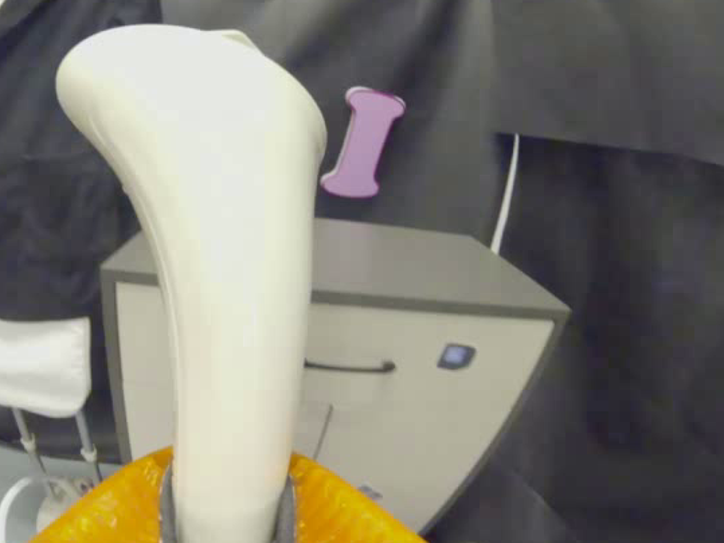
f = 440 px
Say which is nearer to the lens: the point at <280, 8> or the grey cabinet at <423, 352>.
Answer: The grey cabinet at <423, 352>
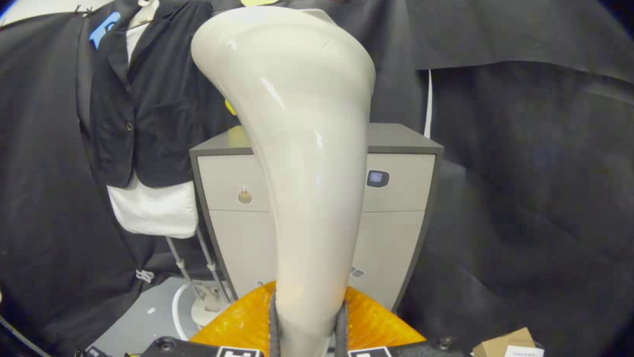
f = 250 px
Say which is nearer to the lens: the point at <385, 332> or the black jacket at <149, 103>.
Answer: The point at <385, 332>
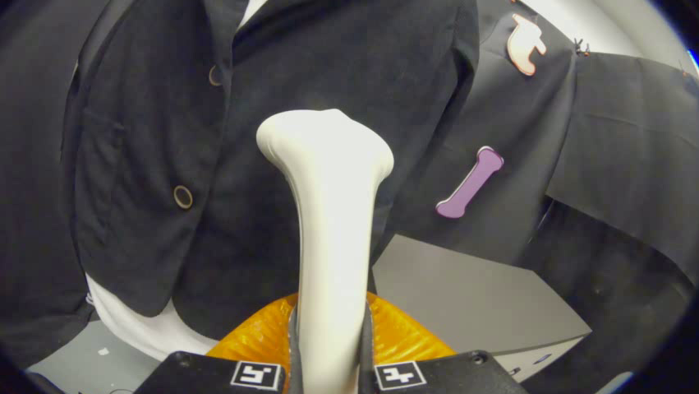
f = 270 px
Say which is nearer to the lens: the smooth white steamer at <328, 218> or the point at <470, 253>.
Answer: The smooth white steamer at <328, 218>
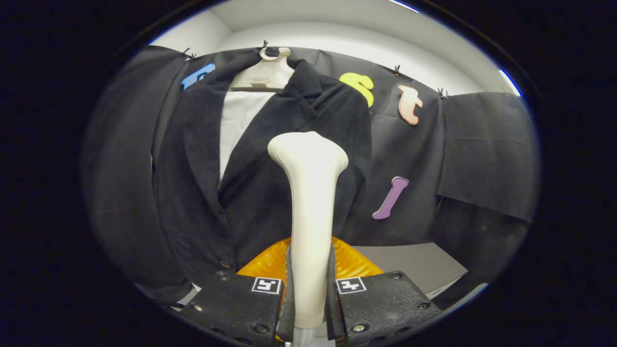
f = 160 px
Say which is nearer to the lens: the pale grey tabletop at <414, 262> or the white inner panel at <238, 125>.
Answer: The white inner panel
